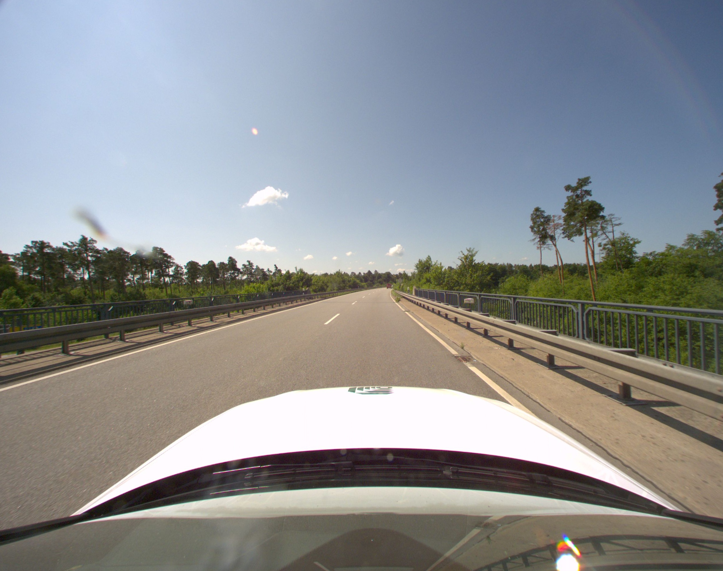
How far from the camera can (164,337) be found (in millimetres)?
8088

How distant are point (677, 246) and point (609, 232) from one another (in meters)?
14.0

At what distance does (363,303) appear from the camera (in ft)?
77.6

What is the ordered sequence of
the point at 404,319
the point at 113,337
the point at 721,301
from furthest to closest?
the point at 721,301 > the point at 404,319 > the point at 113,337

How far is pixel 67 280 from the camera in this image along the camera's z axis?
7645 centimetres

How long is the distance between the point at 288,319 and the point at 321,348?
20.4ft

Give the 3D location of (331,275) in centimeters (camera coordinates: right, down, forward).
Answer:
(-890, -209, 6824)

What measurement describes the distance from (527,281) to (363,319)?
57165 mm

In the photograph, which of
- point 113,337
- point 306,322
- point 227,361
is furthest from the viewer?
point 306,322

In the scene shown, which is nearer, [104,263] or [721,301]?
[721,301]

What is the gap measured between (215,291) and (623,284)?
221 ft

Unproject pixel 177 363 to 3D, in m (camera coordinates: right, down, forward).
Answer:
(-3.80, 1.58, 5.44)

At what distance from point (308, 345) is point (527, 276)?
62.9 metres

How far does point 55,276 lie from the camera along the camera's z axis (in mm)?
69038

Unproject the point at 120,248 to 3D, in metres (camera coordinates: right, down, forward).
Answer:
(-63.92, -9.00, 70.29)

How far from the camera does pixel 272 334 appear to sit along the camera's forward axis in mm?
8695

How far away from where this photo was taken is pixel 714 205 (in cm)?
3811

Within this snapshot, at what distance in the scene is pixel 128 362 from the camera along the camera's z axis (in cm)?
558

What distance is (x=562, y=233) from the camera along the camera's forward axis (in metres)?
60.9

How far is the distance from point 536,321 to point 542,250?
74.3 m

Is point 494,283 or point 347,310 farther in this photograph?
point 494,283

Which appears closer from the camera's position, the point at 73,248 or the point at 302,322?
the point at 302,322

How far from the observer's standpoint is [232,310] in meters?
12.2
